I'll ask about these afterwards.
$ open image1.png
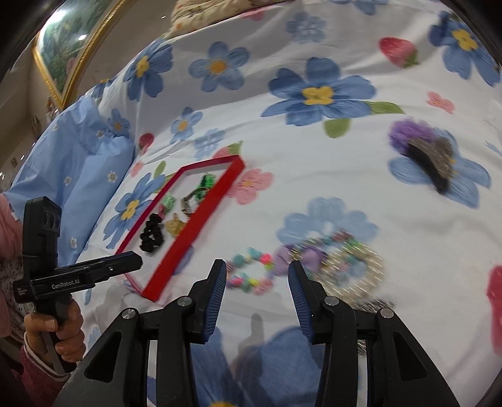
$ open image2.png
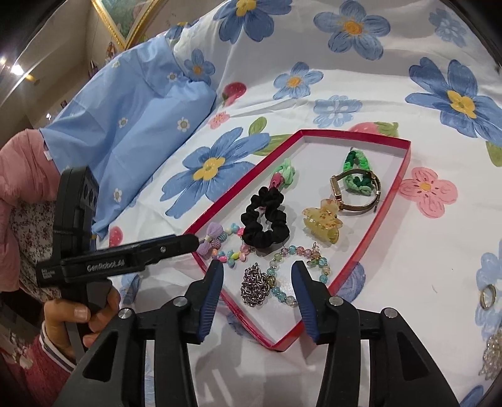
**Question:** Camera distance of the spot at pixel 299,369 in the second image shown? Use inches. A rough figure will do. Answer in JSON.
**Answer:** {"answer_in": 4}

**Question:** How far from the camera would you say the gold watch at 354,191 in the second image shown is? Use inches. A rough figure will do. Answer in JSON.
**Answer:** {"answer_in": 8}

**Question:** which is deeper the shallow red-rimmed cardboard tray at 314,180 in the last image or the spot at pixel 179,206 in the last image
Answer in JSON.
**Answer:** {"answer": "spot at pixel 179,206 in the last image"}

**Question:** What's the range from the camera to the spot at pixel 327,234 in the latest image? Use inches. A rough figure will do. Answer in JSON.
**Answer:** {"answer_in": 7}

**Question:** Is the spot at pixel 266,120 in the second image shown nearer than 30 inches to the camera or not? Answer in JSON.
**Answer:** {"answer": true}

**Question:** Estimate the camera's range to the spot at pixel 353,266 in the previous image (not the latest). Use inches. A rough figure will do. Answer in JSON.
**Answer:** {"answer_in": 6}

